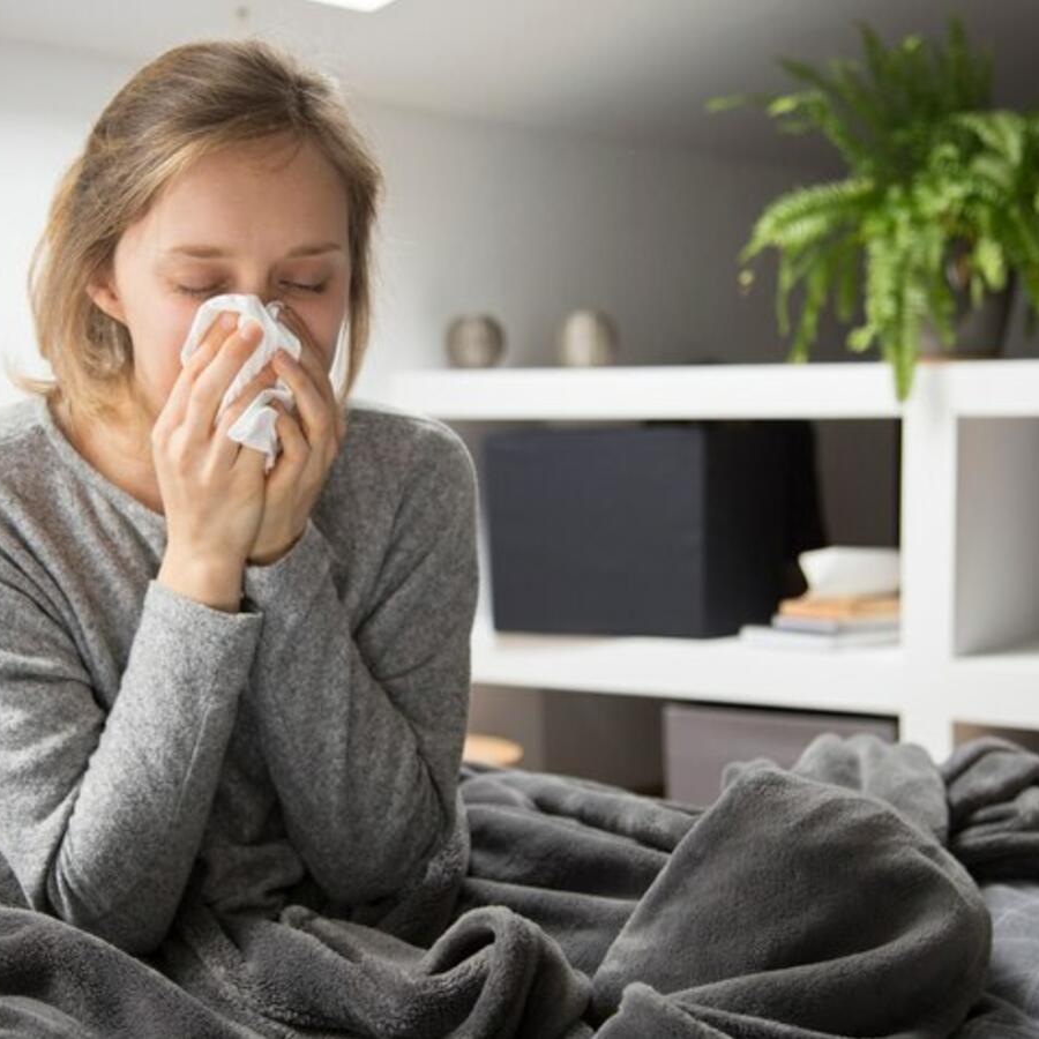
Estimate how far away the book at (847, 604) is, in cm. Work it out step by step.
Endpoints: (781, 606), (900, 606)
True span ≈ 19.3 cm
Span in pixels = 900 - 781 = 119 px
Focal length ≈ 1810 px
Distance from the camera = focal length * true span / span in pixels = 1810 * 19.3 / 119 = 293.6 cm
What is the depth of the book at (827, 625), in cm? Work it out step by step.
Endpoints: (771, 624), (898, 628)
True span ≈ 20.7 cm
Span in pixels = sqrt((898 - 771)^2 + (628 - 624)^2) = 127 px
Distance from the camera = focal length * true span / span in pixels = 1810 * 20.7 / 127 = 295.0 cm
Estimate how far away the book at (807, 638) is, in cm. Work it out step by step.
Endpoints: (737, 637), (898, 639)
True span ≈ 26.3 cm
Span in pixels = sqrt((898 - 737)^2 + (639 - 637)^2) = 161 px
Distance from the camera = focal length * true span / span in pixels = 1810 * 26.3 / 161 = 295.7 cm
